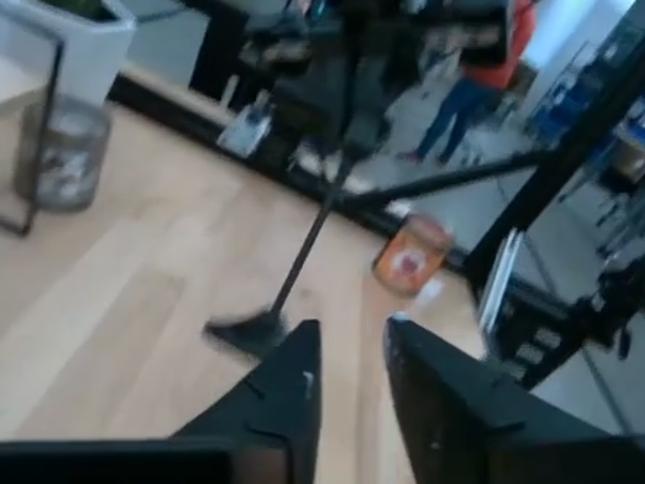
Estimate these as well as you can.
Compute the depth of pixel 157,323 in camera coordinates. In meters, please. Depth: 0.401 meters.
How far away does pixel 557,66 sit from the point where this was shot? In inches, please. It's about 183.3 inches away.
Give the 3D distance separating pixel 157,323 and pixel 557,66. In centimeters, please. About 519.8 centimeters apart.
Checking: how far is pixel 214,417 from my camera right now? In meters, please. 0.062 meters from the camera.
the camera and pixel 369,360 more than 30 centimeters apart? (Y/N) Y.
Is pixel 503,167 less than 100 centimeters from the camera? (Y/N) Y.
